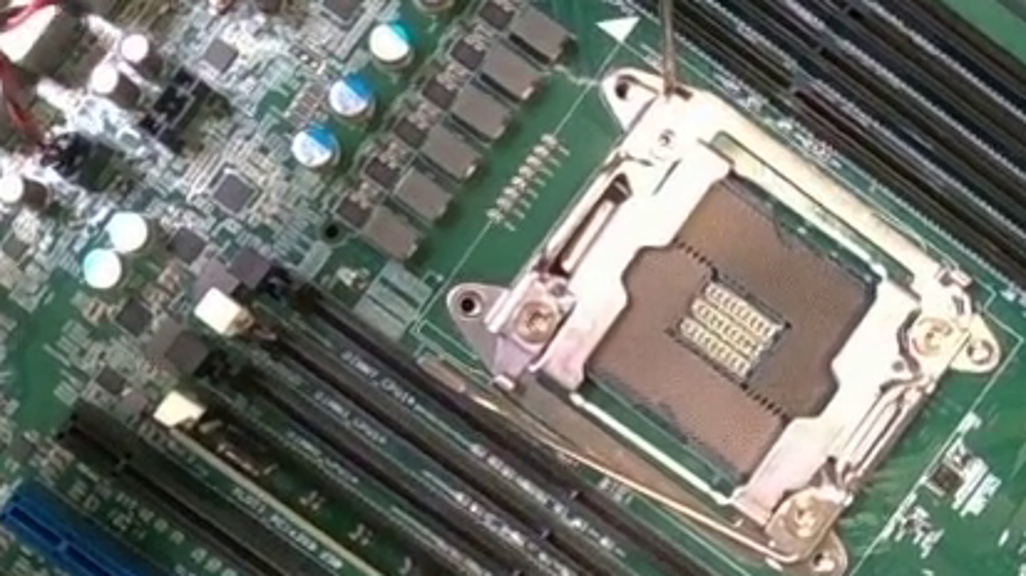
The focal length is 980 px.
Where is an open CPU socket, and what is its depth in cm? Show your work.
Location: (731, 319)
Opposite edges: (565, 219), (886, 453)
Apparent span = √((886 - 565)² + (453 - 219)²) = 397 px
Actual span ≈ 8.4 cm
Depth = focal length · actual span / apparent span = 980 · 8.4 / 397 = 20.7 cm
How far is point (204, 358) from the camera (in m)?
0.19
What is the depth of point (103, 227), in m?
0.21
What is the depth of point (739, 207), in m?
0.21
